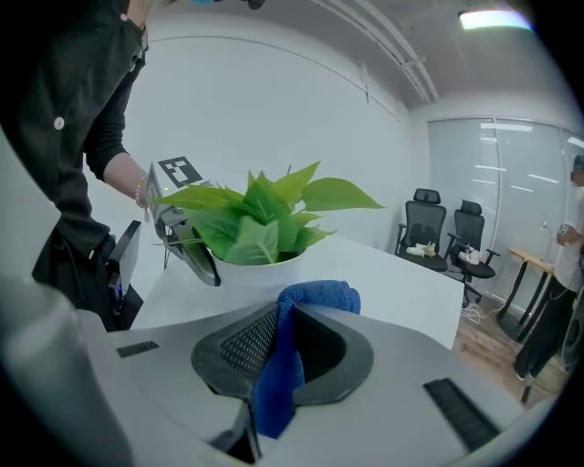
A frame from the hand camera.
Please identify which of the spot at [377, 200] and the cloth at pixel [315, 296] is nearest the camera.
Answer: The cloth at pixel [315, 296].
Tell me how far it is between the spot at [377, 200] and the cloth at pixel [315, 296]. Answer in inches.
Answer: About 63.8 inches.
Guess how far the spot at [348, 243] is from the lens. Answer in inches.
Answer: About 20.5 inches.
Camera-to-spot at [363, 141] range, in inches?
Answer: About 42.6 inches.
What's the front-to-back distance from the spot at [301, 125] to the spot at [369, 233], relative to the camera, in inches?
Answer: About 24.0 inches.
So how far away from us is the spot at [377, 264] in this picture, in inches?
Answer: About 14.2 inches.
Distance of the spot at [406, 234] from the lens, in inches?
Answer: About 55.0 inches.
